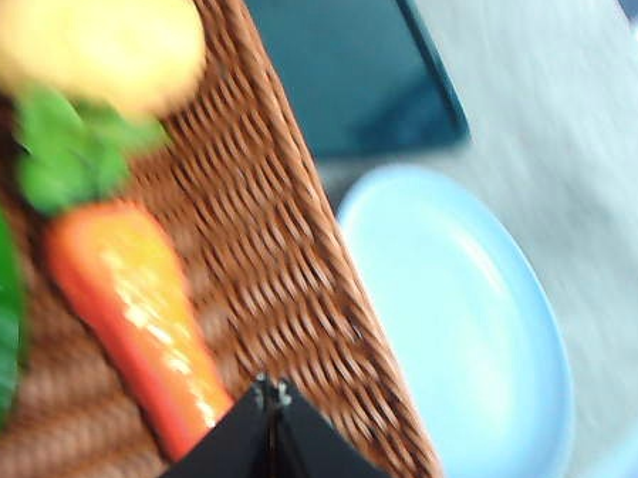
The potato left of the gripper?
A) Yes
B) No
A) Yes
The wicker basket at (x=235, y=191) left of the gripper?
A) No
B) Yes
B) Yes
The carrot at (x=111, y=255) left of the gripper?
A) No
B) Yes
B) Yes
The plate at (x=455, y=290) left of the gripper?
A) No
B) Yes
A) No
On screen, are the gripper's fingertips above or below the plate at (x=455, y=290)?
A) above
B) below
B) below
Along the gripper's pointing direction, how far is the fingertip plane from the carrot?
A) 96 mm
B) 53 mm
A) 96 mm
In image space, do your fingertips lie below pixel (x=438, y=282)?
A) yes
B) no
A) yes
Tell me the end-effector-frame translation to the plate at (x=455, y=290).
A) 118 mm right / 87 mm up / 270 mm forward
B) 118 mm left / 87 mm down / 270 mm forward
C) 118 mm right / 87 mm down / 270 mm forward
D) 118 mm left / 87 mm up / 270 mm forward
C) 118 mm right / 87 mm down / 270 mm forward
